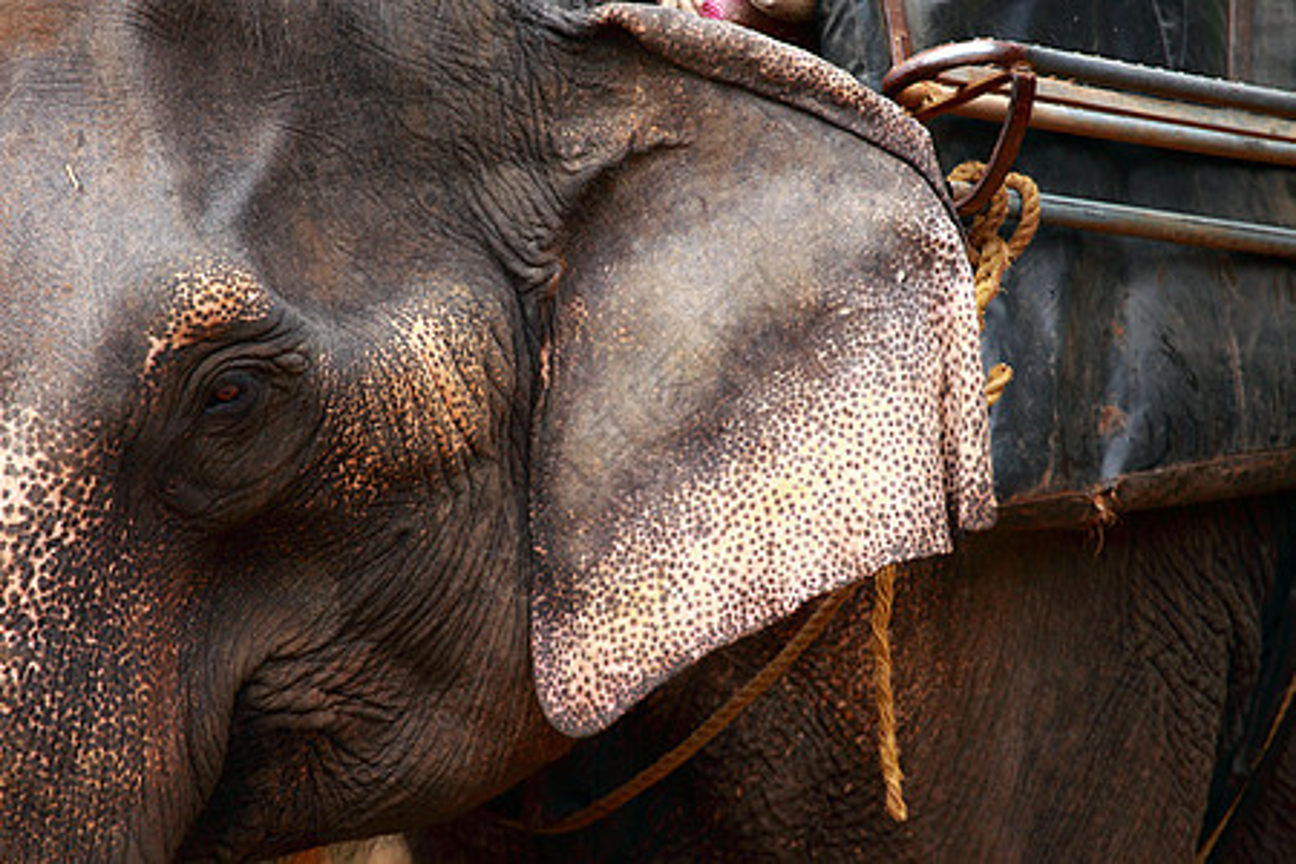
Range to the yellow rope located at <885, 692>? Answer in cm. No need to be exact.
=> About 300 centimetres from the camera.
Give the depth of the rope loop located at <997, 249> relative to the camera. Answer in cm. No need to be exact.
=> That's 300 centimetres.
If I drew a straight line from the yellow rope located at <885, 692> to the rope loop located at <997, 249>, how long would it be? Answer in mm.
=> Estimated: 506 millimetres.
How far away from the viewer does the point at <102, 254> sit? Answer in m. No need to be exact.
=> Maybe 2.43 metres.
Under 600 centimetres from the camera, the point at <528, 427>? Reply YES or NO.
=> YES
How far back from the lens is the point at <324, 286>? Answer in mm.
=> That's 2606 millimetres.
